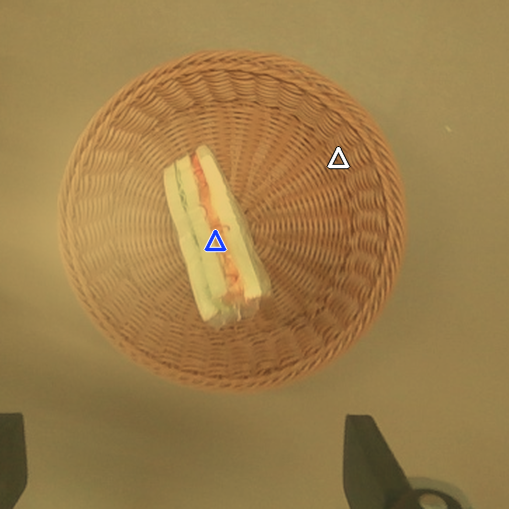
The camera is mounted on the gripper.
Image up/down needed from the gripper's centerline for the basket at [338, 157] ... up
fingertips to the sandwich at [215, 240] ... 261 millimetres
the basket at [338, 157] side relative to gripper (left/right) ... right
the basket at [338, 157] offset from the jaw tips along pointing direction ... 334 millimetres
